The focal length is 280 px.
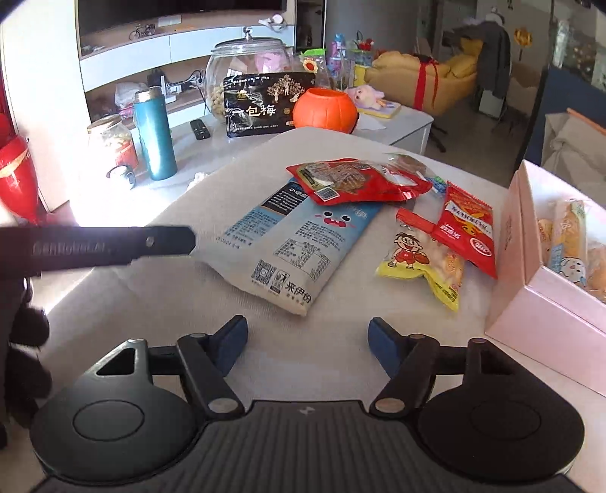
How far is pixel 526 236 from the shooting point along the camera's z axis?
0.150 meters

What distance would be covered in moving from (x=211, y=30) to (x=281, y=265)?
6.561 ft

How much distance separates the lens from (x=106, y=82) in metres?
1.080

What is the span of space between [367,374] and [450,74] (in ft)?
6.173

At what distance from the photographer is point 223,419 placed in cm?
5.2

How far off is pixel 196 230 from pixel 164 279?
5.6 centimetres

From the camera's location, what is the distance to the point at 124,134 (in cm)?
49.2

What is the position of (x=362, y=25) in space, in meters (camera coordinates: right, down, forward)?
(0.710, -2.954, 2.688)

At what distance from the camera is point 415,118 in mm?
901

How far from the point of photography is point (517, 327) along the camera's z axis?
0.138m

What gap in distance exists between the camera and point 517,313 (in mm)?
133

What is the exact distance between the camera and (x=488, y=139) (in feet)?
6.932

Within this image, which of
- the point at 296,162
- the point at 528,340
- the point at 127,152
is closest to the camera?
the point at 528,340

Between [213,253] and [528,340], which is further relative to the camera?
[213,253]

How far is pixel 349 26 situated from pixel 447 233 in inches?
143.28

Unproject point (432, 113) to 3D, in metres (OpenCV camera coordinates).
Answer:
(0.814, -0.920, 1.540)

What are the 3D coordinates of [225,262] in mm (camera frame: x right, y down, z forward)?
(-55, 5, 186)

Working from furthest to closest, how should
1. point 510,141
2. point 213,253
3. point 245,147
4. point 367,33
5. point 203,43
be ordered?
point 367,33
point 510,141
point 203,43
point 245,147
point 213,253

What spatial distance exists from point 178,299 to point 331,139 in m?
0.302

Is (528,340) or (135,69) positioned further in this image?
(135,69)

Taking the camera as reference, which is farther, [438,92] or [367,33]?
[367,33]

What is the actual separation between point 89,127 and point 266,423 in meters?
0.686

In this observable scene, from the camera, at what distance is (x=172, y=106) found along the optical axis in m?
1.545
